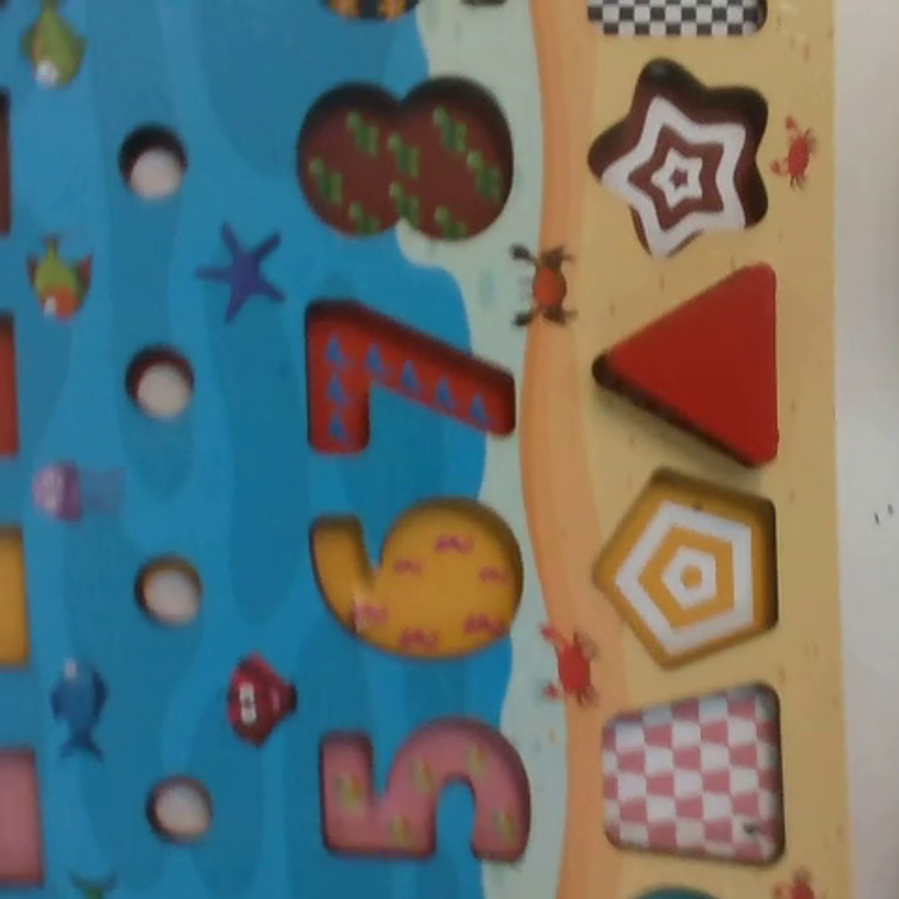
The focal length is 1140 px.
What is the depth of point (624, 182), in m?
0.21
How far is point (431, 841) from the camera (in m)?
0.21
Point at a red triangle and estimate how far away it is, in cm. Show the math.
Location: (701, 366)
Opposite edges: (594, 368), (774, 364)
Size in the image = sqrt((774 - 594)**2 + (368 - 364)**2) = 180 px
Physical size ~ 3.3 cm
Distance from the camera = focal length * physical size / size in the image = 1140 * 3.3 / 180 = 20.9 cm
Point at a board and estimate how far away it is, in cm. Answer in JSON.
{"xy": [412, 392], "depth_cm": 21.0}
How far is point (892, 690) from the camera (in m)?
0.22
